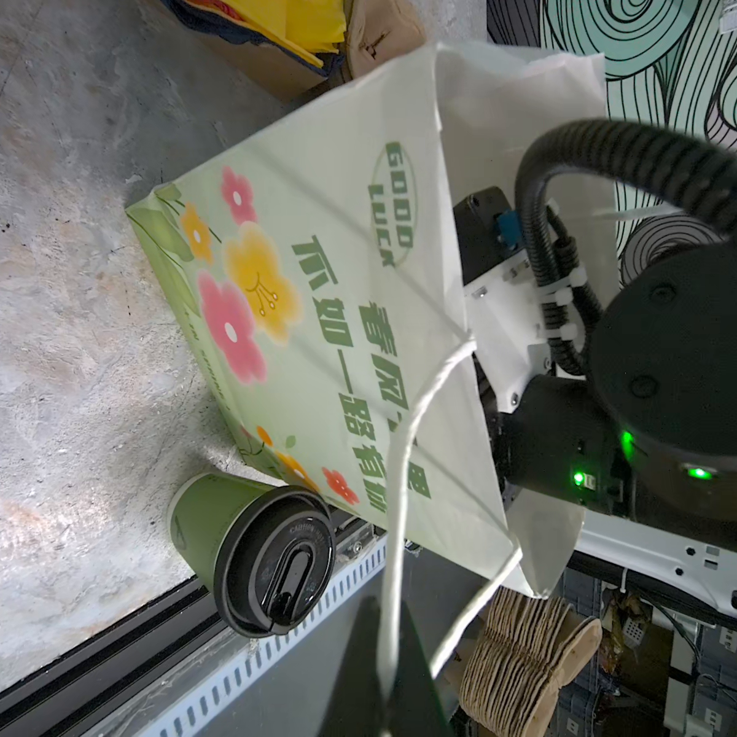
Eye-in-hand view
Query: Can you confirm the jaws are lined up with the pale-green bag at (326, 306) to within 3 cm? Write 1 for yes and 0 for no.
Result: 0
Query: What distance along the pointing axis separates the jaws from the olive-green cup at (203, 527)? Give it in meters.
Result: About 0.137 m.
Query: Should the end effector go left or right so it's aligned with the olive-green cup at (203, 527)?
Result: Left.
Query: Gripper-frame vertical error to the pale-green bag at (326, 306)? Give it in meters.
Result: Up: 0.035 m.
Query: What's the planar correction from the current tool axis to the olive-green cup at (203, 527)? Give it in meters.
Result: Left: 0.113 m, down: 0.116 m.
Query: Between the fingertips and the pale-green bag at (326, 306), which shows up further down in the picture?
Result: The fingertips.
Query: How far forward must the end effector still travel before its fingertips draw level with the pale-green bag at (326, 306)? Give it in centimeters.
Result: About 10.1 cm.
